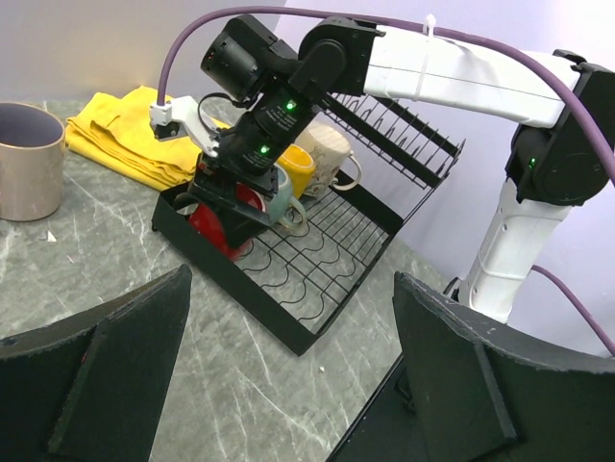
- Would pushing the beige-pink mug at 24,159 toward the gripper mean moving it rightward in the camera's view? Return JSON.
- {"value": "yes"}
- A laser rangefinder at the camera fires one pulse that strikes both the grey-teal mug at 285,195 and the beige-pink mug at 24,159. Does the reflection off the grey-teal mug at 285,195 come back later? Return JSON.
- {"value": "yes"}
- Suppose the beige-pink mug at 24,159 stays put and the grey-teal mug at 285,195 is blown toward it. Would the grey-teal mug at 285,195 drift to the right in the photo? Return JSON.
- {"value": "no"}
